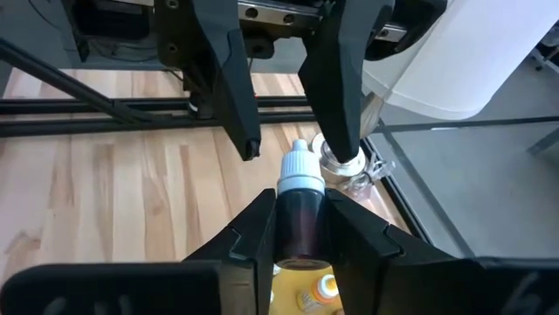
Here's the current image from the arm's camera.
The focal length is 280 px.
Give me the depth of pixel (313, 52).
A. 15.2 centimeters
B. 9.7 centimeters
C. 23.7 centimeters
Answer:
A.
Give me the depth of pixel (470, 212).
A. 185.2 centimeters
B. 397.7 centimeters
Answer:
A.
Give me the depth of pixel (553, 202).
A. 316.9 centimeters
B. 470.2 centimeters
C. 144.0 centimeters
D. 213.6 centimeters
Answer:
D.
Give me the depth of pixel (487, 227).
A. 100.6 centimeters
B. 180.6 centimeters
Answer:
B.
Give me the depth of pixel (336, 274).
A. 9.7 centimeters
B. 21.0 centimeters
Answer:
A.
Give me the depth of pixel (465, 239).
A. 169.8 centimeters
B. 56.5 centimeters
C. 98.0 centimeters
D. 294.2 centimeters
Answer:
A.
